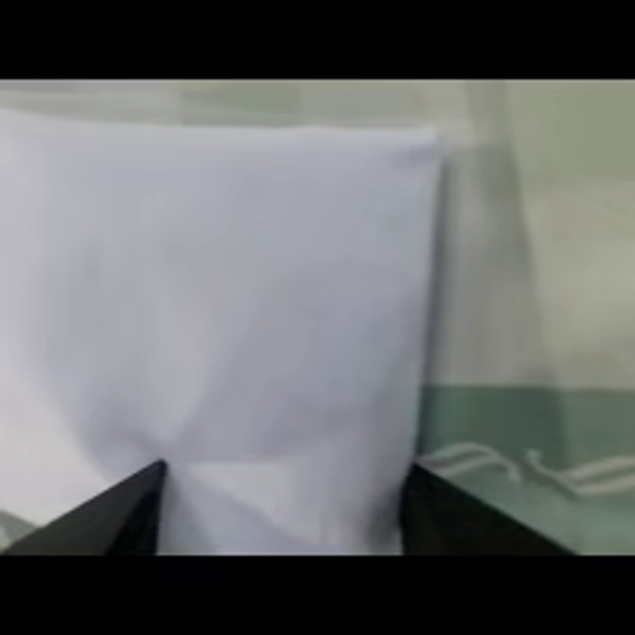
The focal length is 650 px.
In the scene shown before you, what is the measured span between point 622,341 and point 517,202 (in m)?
0.04

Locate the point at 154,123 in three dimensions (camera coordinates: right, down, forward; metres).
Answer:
(-0.036, -0.069, 0.194)

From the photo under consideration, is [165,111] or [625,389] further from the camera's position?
[165,111]

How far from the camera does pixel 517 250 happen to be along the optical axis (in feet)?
0.46

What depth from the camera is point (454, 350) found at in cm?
15.8

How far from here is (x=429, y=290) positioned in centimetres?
15.6

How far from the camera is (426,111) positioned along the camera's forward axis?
14.3cm

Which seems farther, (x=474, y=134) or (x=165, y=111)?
(x=165, y=111)

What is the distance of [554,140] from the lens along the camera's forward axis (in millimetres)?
128

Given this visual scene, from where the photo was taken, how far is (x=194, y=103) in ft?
0.60

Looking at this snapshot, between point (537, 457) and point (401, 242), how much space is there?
0.197ft

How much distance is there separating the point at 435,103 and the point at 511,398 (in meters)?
0.07

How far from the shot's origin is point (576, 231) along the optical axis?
0.13 meters

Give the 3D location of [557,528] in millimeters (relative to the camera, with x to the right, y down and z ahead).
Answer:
(66, 41, 154)

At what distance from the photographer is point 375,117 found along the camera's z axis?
0.15 metres

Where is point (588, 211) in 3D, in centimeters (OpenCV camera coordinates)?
(6.1, -2.8, 12.8)

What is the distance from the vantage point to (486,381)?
155 mm

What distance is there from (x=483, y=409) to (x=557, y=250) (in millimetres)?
43

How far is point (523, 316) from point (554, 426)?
2.7 cm
